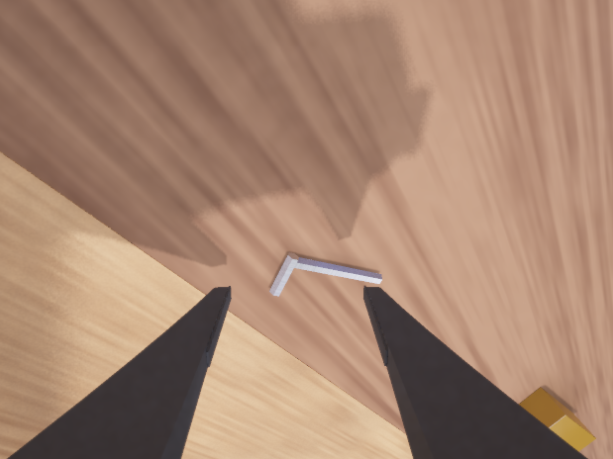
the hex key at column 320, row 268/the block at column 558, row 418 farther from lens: block
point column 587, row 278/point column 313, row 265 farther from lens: point column 587, row 278
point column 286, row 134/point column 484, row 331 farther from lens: point column 484, row 331
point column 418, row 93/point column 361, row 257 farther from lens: point column 361, row 257
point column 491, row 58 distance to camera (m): 0.134
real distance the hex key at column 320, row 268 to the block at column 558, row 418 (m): 0.202
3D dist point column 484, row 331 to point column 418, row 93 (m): 0.135
